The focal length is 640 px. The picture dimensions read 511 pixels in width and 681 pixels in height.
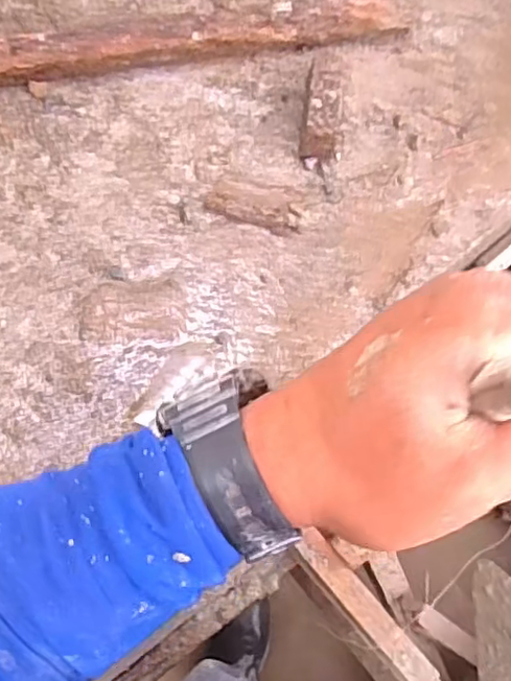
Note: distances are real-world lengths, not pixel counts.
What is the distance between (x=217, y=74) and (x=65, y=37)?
20.7cm

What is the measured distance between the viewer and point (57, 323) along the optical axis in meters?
0.84

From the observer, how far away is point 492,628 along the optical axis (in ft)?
2.39

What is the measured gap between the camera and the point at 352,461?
0.662 feet

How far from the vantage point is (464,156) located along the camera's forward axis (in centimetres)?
95.7

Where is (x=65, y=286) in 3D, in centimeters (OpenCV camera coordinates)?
(-25.3, -6.8, 85.5)

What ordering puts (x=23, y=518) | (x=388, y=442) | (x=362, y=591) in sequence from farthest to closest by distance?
(x=362, y=591) > (x=23, y=518) > (x=388, y=442)

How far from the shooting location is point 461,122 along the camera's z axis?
97.1 cm

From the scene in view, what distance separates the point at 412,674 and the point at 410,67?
82.4 centimetres

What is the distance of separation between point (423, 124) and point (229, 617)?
2.414 ft

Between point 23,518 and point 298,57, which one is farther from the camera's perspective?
point 298,57

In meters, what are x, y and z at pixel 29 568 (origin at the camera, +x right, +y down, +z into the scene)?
(-0.079, 0.080, 0.209)

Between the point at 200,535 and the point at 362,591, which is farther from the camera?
the point at 362,591

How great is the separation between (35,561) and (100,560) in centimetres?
2.4

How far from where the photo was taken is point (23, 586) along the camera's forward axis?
0.680 feet

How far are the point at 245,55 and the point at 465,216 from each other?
1.219 ft

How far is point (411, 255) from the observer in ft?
2.98

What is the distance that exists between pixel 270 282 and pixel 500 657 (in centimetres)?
53.2

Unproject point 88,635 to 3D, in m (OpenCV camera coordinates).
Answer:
(-0.060, 0.106, 0.214)

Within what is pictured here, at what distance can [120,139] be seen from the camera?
0.92 metres

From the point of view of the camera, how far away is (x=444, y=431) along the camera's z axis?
0.19m

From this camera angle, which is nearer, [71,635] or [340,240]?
[71,635]

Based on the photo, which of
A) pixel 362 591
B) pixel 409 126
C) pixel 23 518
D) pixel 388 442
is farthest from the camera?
pixel 409 126
